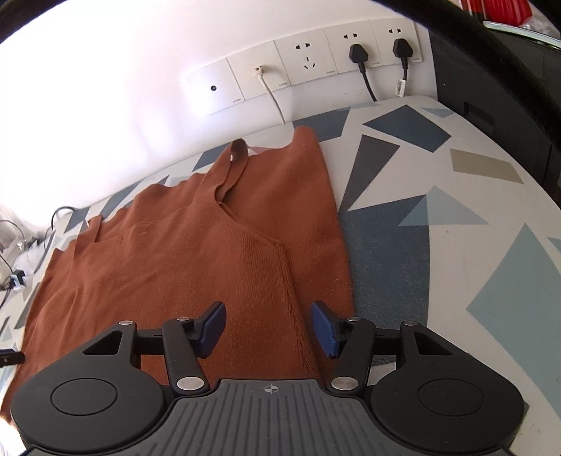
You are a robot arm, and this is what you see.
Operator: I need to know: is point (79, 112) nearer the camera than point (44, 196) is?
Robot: Yes
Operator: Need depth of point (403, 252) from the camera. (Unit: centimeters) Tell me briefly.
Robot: The picture puts point (403, 252) at a depth of 17.6 cm.
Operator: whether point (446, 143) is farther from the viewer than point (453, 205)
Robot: Yes
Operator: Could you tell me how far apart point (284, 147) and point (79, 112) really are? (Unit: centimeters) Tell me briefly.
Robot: distance from point (284, 147) to point (79, 112) is roughly 48.6 cm
